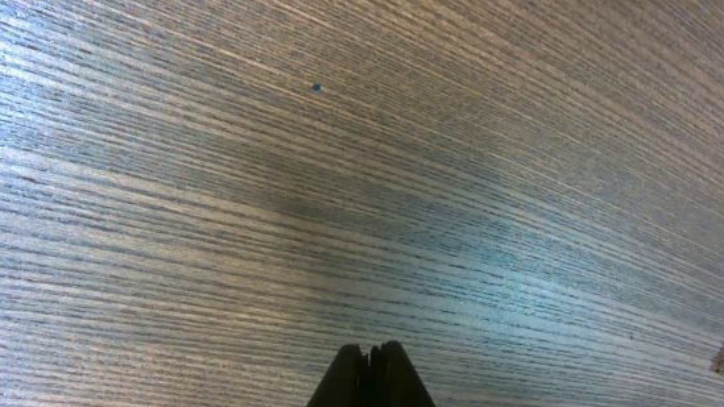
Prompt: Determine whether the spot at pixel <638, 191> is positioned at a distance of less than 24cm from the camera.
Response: yes

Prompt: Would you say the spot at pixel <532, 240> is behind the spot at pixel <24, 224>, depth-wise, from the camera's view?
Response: yes

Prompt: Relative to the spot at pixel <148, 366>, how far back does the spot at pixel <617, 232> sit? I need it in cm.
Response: 4.7

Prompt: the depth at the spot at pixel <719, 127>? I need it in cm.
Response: 16.4

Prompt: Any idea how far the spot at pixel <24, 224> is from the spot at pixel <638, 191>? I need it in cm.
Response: 18.6

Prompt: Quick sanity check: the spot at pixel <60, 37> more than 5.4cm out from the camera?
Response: yes

